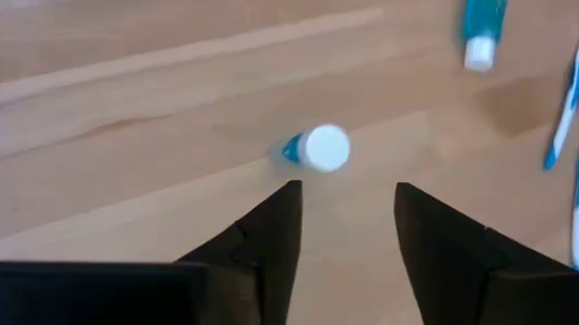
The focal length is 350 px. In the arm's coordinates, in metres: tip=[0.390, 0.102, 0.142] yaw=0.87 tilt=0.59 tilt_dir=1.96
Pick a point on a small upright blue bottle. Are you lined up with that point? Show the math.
Small upright blue bottle: at (315, 149)
Spot straight below the gripper: (270, 196)
Offset right in the image ~ 0.006 m
Offset up in the image ~ 0.022 m
Image right, in the arm's axes = (cos(yaw), sin(yaw)) = (cos(0.87), sin(0.87)) = (0.645, 0.764)
Image up, in the arm's axes = (-sin(yaw), cos(yaw)) = (-0.764, 0.645)
Move = offset right * image right + offset up * image up = 0.006 * (0.645, 0.764) + 0.022 * (-0.764, 0.645) = (-0.013, 0.019) m
Target = tip + move = (0.390, 0.102) + (-0.013, 0.019) = (0.377, 0.121) m
Distance to move = sqrt((-0.013)**2 + 0.019**2) = 0.023 m
Lined up (within 0.02 m)? 0.023 >= 0.02, so no
